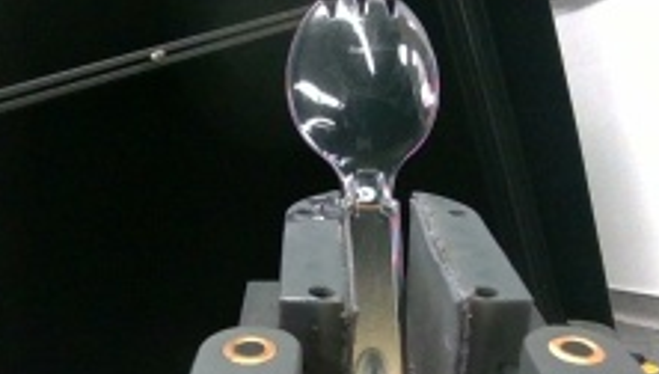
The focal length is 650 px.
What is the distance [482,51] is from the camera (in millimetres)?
1483

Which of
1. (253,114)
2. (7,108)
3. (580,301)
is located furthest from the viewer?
(580,301)

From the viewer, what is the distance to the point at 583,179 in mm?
1456

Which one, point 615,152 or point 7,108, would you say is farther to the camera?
point 615,152

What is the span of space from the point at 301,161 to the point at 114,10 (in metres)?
0.471

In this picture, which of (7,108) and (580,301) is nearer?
(7,108)

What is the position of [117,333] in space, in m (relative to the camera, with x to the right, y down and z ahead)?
(-0.404, 0.281, 1.217)

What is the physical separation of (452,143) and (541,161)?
0.210 m

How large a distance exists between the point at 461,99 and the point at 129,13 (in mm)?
776

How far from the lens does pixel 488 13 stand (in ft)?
4.890

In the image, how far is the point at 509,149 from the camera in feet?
5.040

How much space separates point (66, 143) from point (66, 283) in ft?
0.835

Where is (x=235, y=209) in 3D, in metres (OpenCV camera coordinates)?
(-0.190, 0.046, 1.313)

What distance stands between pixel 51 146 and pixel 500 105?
972mm

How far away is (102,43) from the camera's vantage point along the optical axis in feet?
3.888

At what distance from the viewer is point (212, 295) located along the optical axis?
4.267 feet

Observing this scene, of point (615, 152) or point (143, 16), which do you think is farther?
point (615, 152)

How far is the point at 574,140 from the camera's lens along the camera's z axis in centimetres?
144.1

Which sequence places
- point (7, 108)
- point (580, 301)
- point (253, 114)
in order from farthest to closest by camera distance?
point (580, 301) > point (253, 114) > point (7, 108)

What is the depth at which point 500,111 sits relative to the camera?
1514 mm

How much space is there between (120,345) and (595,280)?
42.53 inches

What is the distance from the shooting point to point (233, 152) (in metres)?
1.307

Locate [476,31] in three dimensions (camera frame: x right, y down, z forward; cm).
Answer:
(33.3, -35.2, 147.5)
